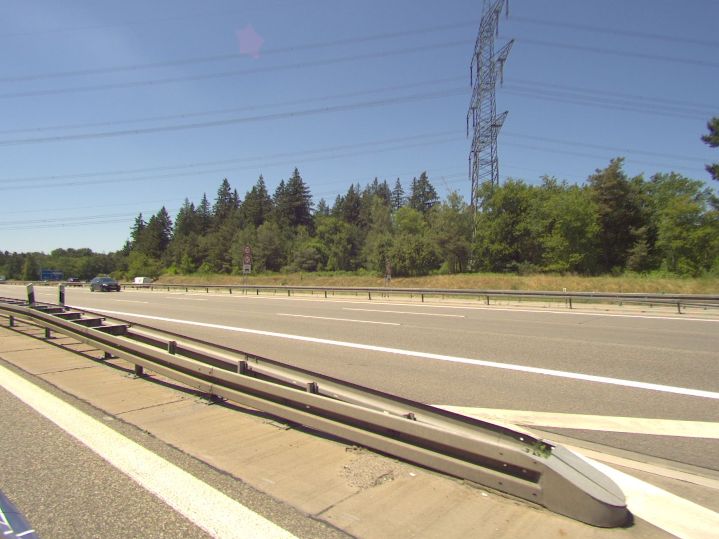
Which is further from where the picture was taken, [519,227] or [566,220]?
[519,227]

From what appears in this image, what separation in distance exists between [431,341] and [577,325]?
18.9 ft

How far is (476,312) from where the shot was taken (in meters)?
18.0

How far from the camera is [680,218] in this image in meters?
50.3

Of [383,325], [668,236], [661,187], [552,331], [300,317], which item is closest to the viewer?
[552,331]

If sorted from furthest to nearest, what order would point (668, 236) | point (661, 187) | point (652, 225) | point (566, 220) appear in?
point (661, 187), point (652, 225), point (566, 220), point (668, 236)

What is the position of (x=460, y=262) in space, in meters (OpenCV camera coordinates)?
(16.05, -1.06, 72.51)

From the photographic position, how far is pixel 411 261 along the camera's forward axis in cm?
6834

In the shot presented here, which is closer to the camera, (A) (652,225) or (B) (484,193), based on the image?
(A) (652,225)

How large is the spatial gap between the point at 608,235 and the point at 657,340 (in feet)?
192

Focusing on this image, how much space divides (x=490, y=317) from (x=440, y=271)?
5735 centimetres

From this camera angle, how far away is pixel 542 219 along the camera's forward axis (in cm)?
6518

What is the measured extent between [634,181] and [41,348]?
79.0 metres

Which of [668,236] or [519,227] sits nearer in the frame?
[668,236]

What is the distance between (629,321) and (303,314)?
11.2 meters

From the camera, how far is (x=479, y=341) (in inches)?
396

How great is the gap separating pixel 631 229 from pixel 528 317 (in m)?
54.6

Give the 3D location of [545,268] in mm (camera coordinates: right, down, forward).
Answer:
(26685, -203, 65452)

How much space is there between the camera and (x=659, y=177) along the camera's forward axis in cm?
7081

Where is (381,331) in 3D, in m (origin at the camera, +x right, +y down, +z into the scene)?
(0.58, 1.61, 12.13)

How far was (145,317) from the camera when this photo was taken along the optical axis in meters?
16.5

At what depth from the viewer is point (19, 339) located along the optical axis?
10.8 meters

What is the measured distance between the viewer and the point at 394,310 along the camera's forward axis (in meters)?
19.3
